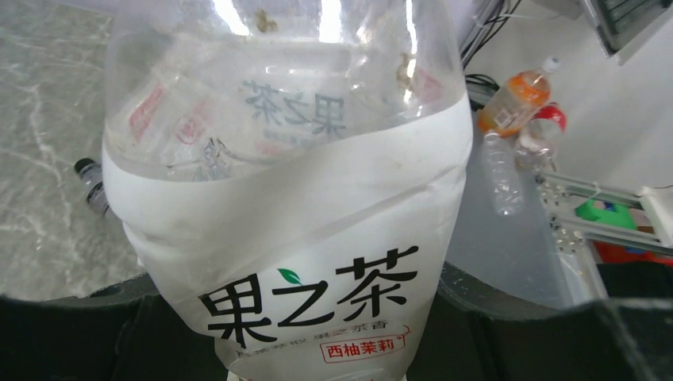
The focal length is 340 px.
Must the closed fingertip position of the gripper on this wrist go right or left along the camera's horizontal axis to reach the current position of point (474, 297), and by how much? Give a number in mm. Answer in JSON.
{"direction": "right", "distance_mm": 37}

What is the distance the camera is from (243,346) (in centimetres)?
8.0

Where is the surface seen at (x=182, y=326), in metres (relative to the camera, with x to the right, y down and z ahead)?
(-0.036, 0.031, 0.080)

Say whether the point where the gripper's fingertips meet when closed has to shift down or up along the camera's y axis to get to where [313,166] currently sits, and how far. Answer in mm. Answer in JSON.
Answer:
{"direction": "up", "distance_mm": 22}

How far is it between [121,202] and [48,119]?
68.6 centimetres

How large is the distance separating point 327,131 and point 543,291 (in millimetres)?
704

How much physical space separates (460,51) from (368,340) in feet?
2.769

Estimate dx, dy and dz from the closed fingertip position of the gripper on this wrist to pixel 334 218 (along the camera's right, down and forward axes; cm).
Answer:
(0.6, -1.3, -8.6)

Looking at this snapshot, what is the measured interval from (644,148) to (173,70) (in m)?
1.451

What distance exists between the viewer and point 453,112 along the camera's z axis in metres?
0.065

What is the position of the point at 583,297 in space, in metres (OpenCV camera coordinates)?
(0.468, 0.197, 0.639)

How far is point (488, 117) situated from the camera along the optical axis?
2.611 ft

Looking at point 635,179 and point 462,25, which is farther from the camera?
point 635,179

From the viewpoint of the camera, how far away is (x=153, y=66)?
0.204 feet

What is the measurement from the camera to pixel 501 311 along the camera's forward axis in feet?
0.204

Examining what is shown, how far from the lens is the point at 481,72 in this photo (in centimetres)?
99.3

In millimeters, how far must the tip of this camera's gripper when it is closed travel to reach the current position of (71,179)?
548

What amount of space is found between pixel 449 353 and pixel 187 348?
6.1 cm

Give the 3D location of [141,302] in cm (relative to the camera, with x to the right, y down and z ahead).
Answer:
(-3.8, 2.1, 6.7)

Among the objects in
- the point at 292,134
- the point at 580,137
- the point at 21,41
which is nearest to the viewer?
the point at 292,134

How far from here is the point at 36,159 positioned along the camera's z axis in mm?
525

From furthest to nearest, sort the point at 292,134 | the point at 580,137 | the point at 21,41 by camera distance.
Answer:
1. the point at 580,137
2. the point at 21,41
3. the point at 292,134

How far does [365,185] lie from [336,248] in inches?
0.54

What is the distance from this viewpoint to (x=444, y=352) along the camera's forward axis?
74 mm

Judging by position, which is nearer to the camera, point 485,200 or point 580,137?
point 485,200

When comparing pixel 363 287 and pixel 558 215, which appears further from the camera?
pixel 558 215

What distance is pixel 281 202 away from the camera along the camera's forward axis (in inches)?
2.38
